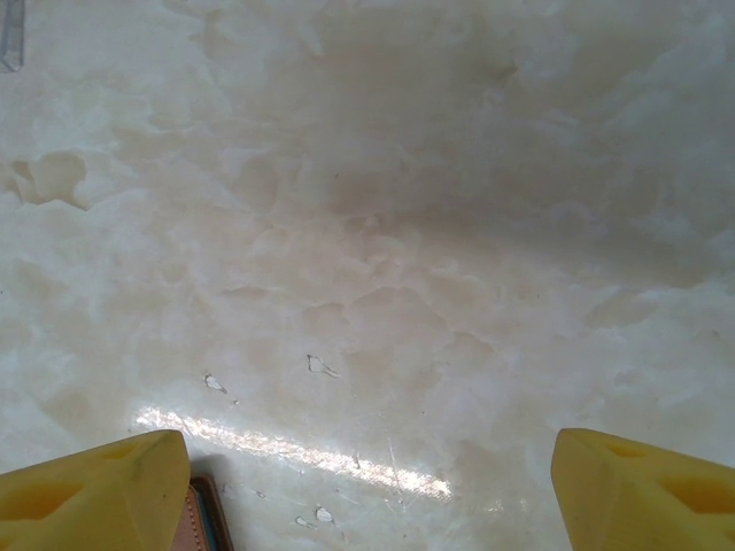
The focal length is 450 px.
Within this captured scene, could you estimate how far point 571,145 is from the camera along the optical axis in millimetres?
193

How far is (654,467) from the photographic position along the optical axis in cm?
7.1

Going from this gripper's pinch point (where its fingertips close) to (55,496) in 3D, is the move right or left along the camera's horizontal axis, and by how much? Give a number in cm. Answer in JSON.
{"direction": "left", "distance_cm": 5.0}

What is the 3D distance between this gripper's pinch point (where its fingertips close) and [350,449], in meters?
0.126

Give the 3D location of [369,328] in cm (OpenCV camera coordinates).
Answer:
(0.1, 2.2, 20.7)

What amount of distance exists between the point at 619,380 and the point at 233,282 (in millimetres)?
179

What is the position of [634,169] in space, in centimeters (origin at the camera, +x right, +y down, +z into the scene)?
(11.4, -4.7, 19.1)

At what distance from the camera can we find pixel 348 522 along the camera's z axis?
213mm

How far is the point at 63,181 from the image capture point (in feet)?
0.723

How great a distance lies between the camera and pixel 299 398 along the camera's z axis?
0.213 meters

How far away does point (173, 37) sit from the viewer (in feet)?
0.689

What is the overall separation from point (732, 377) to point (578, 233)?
8.9 cm

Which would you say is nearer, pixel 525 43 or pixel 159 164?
pixel 525 43

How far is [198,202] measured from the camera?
0.213 meters

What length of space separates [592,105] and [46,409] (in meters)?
0.297

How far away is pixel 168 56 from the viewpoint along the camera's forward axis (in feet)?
0.691

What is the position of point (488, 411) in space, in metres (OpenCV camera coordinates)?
(0.054, 0.059, 0.203)

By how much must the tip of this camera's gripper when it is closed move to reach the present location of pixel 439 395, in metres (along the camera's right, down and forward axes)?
(0.032, 0.017, 0.112)

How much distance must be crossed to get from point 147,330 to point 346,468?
11.7 cm

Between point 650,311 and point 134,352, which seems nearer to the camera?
point 650,311

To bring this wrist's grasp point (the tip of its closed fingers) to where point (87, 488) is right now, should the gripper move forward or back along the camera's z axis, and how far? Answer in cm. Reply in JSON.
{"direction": "back", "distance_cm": 2.7}

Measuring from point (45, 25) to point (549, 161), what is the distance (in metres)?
0.246

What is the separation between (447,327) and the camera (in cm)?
20.3

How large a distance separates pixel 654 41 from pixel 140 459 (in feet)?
0.766

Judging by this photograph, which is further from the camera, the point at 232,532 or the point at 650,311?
the point at 232,532
